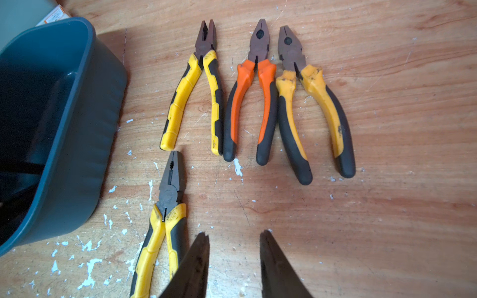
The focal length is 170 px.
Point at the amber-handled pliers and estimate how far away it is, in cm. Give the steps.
Location: (168, 214)
Opposite edges: (149, 223), (186, 233)
Apparent size = sqrt((186 - 149)^2 + (233 - 223)^2) = 38 px
Physical size ≈ 3.8 cm
Depth = focal length * physical size / apparent size = 170 * 3.8 / 38 = 17.0 cm
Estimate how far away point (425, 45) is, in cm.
17.1
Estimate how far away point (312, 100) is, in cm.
18.1
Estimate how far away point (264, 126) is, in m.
0.167
